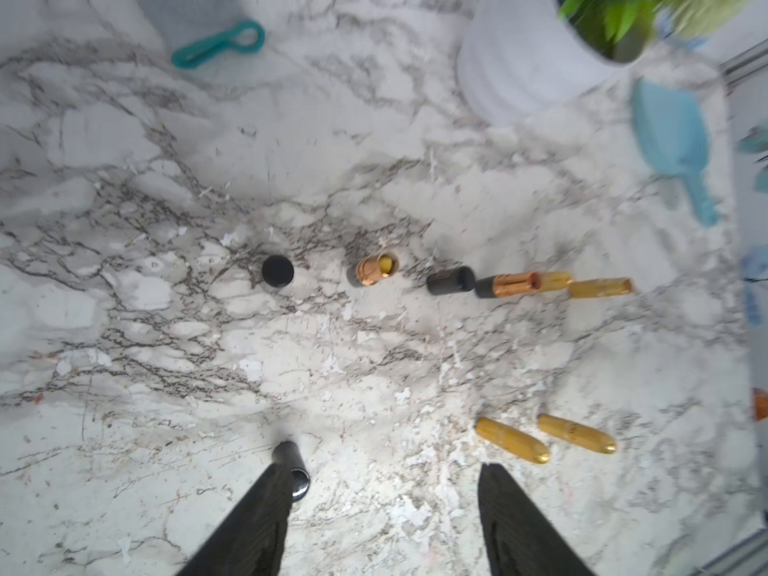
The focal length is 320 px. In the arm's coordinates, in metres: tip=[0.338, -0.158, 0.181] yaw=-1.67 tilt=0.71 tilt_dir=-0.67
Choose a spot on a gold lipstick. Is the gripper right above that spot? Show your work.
Gold lipstick: at (562, 428)
Going straight down, the gripper lands at: (291, 388)
Offset right in the picture ≈ 0.249 m
Offset up in the picture ≈ -0.048 m
Picture right, in the arm's axes = (cos(yaw), sin(yaw)) = (cos(-1.67), sin(-1.67)) = (-0.099, -0.995)
Picture up, in the arm's axes = (-sin(yaw), cos(yaw)) = (0.995, -0.099)
Move = offset right * picture right + offset up * picture up = 0.249 * (-0.099, -0.995) + (-0.048) * (0.995, -0.099) = (-0.072, -0.243) m
New position = tip + move = (0.338, -0.158) + (-0.072, -0.243) = (0.266, -0.401) m
Distance to move = sqrt((-0.072)^2 + (-0.243)^2) = 0.253 m
Lined up (within 0.02 m)? 0.253 >= 0.02, so no
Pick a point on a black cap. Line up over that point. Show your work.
Black cap: at (277, 267)
Going straight down, the gripper lands at: (291, 388)
Offset right in the picture ≈ -0.019 m
Offset up in the picture ≈ 0.077 m
Picture right, in the arm's axes = (cos(yaw), sin(yaw)) = (cos(-1.67), sin(-1.67)) = (-0.099, -0.995)
Picture up, in the arm's axes = (-sin(yaw), cos(yaw)) = (0.995, -0.099)
Move = offset right * picture right + offset up * picture up = -0.019 * (-0.099, -0.995) + 0.077 * (0.995, -0.099) = (0.078, 0.011) m
New position = tip + move = (0.338, -0.158) + (0.078, 0.011) = (0.416, -0.147) m
Distance to move = sqrt(0.078^2 + 0.011^2) = 0.079 m
Lined up to begin with (within 0.02 m)? 0.079 >= 0.02, so no
